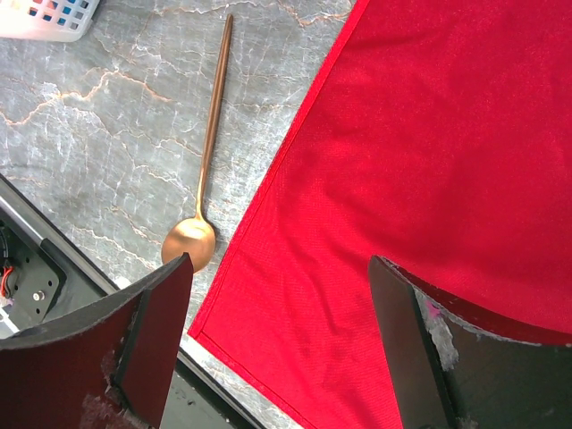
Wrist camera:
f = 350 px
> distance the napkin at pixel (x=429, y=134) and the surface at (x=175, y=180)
about 20.8 cm
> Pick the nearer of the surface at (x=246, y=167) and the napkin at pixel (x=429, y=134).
the napkin at pixel (x=429, y=134)
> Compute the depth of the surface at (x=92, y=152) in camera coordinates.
about 34.0 cm
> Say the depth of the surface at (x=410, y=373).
about 10.3 cm
